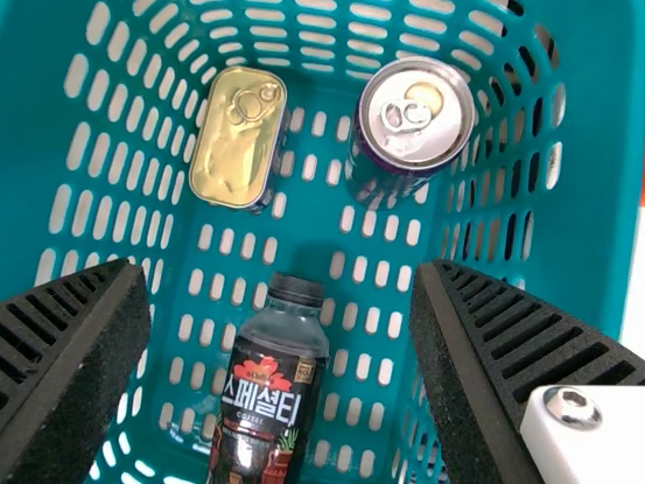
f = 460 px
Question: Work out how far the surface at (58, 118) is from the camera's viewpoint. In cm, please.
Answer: Maybe 21.2 cm.

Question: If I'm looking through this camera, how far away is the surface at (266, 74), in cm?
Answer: Approximately 32.2 cm.

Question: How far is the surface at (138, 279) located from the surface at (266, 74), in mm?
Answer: Close to 250 mm.

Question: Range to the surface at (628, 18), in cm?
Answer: About 17.4 cm.

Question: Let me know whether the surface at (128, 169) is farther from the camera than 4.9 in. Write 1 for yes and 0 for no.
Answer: 1

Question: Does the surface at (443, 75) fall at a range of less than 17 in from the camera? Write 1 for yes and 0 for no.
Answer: 1

